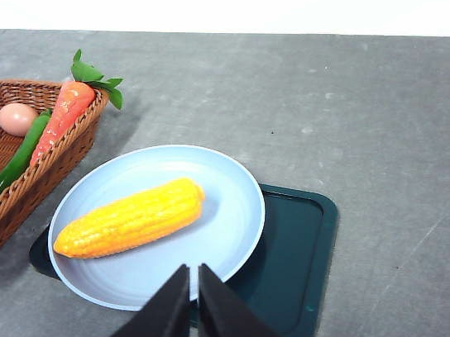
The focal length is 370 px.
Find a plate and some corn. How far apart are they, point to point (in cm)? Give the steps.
Plate: pixel (122, 281), depth: about 32.2 cm
Corn: pixel (153, 213), depth: about 31.8 cm
Offset across the image: about 6.5 cm
Depth offset = 32.2 - 31.8 = 0.4 cm
Straight-line distance = sqrt(offset across the image^2 + depth offset^2) = sqrt(6.5^2 + 0.4^2) = 6.5 cm
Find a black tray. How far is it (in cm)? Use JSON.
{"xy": [280, 282], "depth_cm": 30.7}
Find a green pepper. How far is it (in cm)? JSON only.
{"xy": [18, 162], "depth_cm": 43.0}
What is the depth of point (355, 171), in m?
0.392
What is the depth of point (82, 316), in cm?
31.2
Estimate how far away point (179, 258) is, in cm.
33.1
